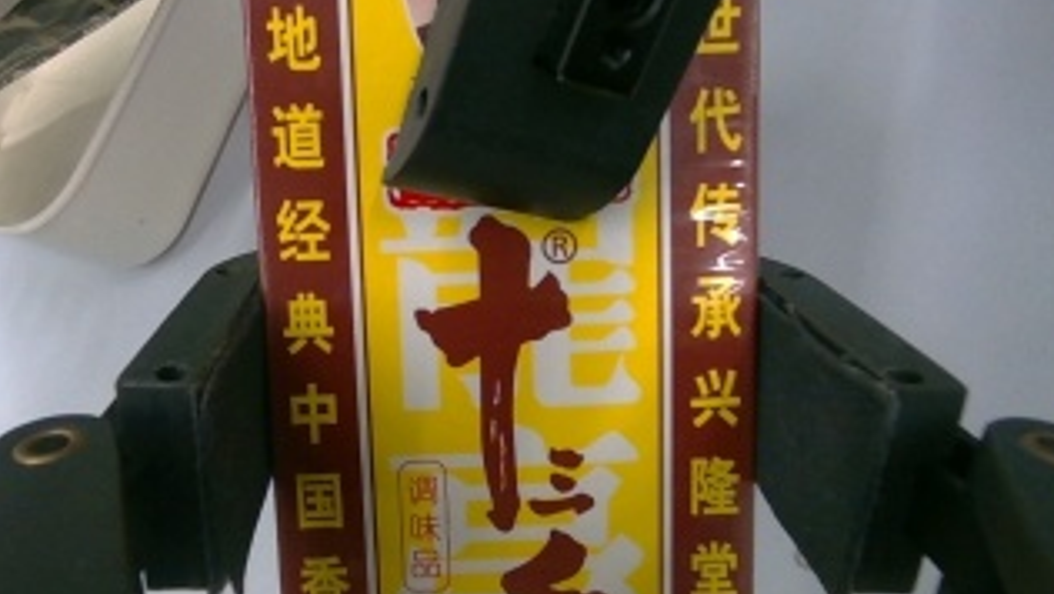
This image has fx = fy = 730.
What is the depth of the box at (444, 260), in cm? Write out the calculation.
Real size ≈ 5.2 cm
Edge pixels: (261, 260), (755, 260)
Size in pixels = 755 - 261 = 494 px
Depth = focal length * real size / size in pixels = 730 * 5.2 / 494 = 7.7 cm
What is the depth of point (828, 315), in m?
0.075
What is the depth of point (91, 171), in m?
0.193
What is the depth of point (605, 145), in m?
0.071
